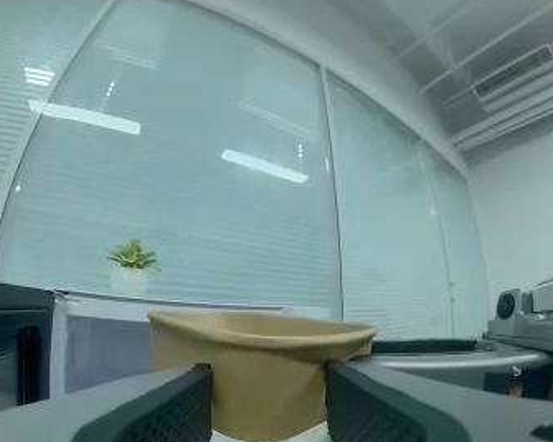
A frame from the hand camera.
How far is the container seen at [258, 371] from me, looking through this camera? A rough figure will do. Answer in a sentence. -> In this image, the depth of the container seen at [258, 371] is roughly 0.09 m.
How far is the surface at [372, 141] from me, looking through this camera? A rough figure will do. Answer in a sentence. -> In this image, the depth of the surface at [372, 141] is roughly 1.35 m.
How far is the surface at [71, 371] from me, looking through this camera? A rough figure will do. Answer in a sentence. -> In this image, the depth of the surface at [71, 371] is roughly 0.30 m.
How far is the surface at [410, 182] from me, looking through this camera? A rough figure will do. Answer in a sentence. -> In this image, the depth of the surface at [410, 182] is roughly 1.48 m.
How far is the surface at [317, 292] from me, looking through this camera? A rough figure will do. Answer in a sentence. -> In this image, the depth of the surface at [317, 292] is roughly 0.83 m.
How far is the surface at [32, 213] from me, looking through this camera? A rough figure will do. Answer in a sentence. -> In this image, the depth of the surface at [32, 213] is roughly 0.45 m.
